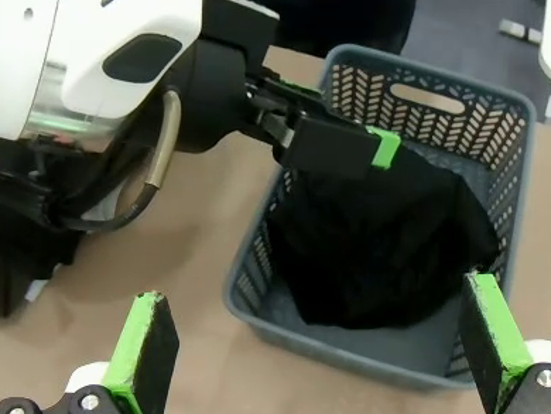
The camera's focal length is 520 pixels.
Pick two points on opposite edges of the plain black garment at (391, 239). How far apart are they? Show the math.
Actual size ~ 21.2 cm
Edges: (275, 269), (486, 216)
Size in the image = sqrt((486 - 275)**2 + (269 - 216)**2) = 218 px
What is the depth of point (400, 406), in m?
0.466
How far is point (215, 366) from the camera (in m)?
0.476
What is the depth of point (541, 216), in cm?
58.0
